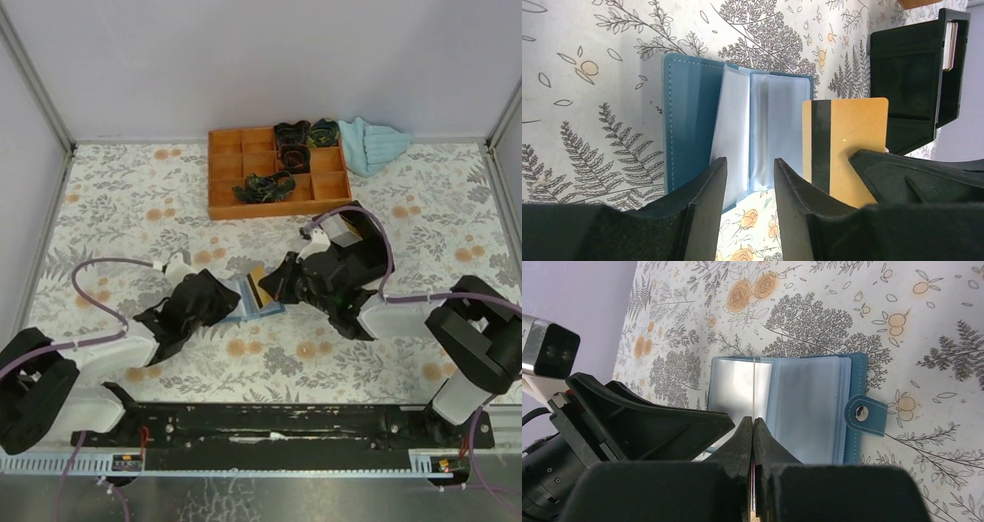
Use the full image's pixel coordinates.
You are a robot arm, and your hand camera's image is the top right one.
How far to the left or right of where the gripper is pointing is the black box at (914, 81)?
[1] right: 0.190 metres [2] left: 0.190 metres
[1] right: 0.190 metres
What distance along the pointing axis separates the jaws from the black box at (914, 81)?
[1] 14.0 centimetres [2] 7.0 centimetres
[1] 14.0 centimetres
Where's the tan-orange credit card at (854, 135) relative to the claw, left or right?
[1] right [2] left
[1] right
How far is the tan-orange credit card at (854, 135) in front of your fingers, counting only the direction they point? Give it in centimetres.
1.5 centimetres
